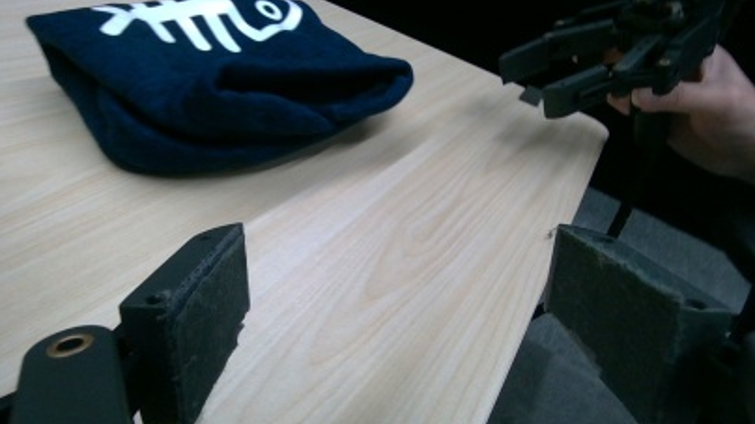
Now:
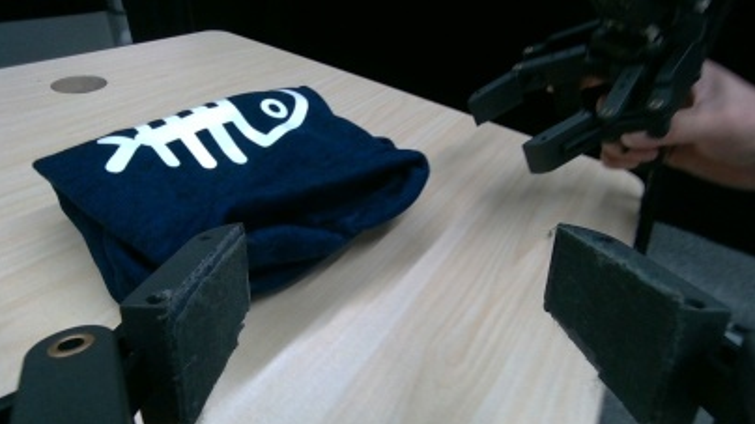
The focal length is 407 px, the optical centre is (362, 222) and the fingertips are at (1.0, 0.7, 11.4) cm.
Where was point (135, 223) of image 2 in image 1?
[131, 77]
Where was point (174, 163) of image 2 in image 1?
[169, 39]
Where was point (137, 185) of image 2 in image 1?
[133, 49]
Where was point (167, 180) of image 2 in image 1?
[161, 51]
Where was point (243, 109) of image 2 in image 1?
[239, 5]
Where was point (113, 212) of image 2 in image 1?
[108, 65]
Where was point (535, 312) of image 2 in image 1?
[498, 212]
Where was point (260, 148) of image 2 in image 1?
[253, 42]
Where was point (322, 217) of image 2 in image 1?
[310, 101]
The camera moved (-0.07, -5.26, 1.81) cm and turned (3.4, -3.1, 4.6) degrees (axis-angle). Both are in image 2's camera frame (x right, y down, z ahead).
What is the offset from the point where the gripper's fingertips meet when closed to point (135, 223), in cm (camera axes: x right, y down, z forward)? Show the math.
Same point in image 1: (131, 77)
Lens distortion: small
Corrected for the turn = (131, 77) rotated by (-3.4, 3.1, -4.6) degrees = (154, 124)
Shift in y = 124 − 223 = -99 px
Pixels from centre = 124 − 222 = -98 px
Depth = (focal length × move down − pixels from centre × move ahead) / shift = (407 × (-5.26) − (-98) × 1.81) / (-99) = (-2140.82 − (-177.38)) / (-99) = -1963.44 / (-99) = 19.8 cm
Right of the camera = (x − centre x) × depth / focal length = (135 − 362) × 19.8 / 407 = -11.0 cm
Down from the camera = (y − centre y) × depth / focal length = (223 − 222) × 19.8 / 407 = 0.0 cm
Offset = (right, down, depth) − fingertips = (-11.0, 0.0, 19.8) − (1.0, 0.7, 11.4) = (-12.0, -0.7, 8.4) cm
Between the fingers? no
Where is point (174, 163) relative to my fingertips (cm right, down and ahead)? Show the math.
Same point in image 1: (169, 39)
Lens distortion: small
Corrected for the turn = (169, 39) rotated by (-3.4, 3.1, -4.6) degrees = (187, 86)
Shift in y = 86 − 163 = -77 px
Pixels from centre = 86 − 222 = -136 px
Depth = (focal length × move down − pixels from centre × move ahead) / shift = (407 × (-5.26) − (-136) × 1.81) / (-77) = (-2140.82 − (-246.16)) / (-77) = -1894.66 / (-77) = 24.6 cm
Right of the camera = (x − centre x) × depth / focal length = (174 − 362) × 24.6 / 407 = -11.4 cm
Down from the camera = (y − centre y) × depth / focal length = (163 − 222) × 24.6 / 407 = -3.6 cm
Offset = (right, down, depth) − fingertips = (-11.4, -3.6, 24.6) − (1.0, 0.7, 11.4) = (-12.4, -4.3, 13.2) cm
Between the fingers? no
